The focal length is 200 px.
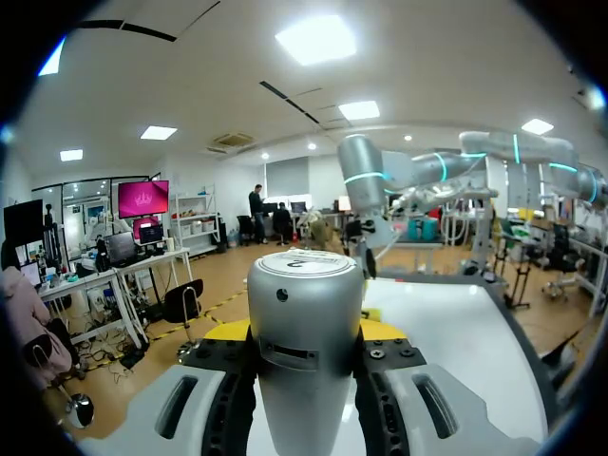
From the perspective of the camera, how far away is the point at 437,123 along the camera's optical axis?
287.9 centimetres

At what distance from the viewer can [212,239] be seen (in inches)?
186.79

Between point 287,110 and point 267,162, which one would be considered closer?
point 287,110

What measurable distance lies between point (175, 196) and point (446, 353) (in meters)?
4.974

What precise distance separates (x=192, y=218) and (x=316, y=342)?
5.147 m

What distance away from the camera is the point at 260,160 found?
213.52 inches

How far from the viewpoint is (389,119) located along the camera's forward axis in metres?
3.113

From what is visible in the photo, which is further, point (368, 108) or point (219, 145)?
point (219, 145)

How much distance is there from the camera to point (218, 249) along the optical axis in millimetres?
4746

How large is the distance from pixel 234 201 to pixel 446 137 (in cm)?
564.5

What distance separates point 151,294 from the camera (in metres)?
2.205

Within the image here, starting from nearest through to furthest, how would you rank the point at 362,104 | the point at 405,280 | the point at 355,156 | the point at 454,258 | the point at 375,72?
the point at 355,156
the point at 405,280
the point at 375,72
the point at 362,104
the point at 454,258

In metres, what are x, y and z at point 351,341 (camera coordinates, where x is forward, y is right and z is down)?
(0.079, 0.019, 0.047)

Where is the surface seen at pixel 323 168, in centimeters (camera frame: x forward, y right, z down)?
(514.7, 38.8, -177.8)

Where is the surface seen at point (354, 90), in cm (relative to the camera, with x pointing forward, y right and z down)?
(219.6, 63.2, -199.4)

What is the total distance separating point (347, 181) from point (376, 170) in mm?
78

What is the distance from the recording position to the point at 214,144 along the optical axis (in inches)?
154.00

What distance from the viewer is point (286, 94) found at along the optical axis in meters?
2.266

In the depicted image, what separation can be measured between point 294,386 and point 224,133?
427.5cm

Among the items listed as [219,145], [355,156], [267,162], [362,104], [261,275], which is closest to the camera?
[261,275]

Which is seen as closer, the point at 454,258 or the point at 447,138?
the point at 454,258

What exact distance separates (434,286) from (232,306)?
2.077 m

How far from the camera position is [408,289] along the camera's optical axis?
0.653 meters
